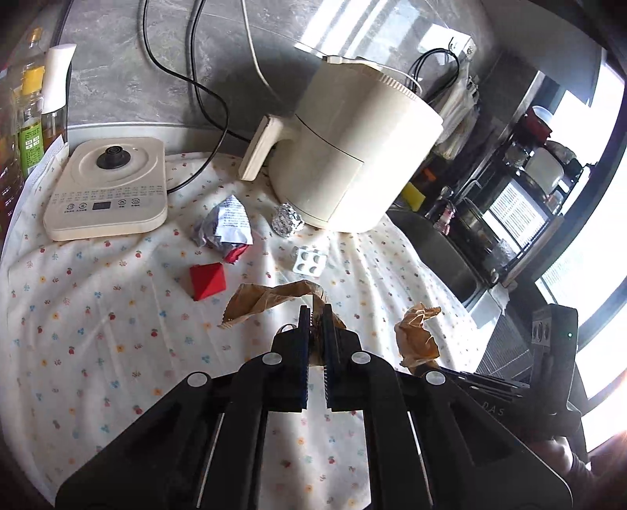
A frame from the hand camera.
Is pixel (475, 88) less than 100cm from the camera? Answer in JSON.

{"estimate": true}

Is pixel (390, 242) less than 20cm from the camera? Answer in JSON.

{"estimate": false}

Is pixel (256, 405) less than 10cm from the camera? Answer in JSON.

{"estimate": true}

Is pixel (423, 387) less than 4cm from the camera? Answer in JSON.

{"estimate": false}

Is pixel (329, 342) less than 20cm from the camera? Answer in JSON.

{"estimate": true}

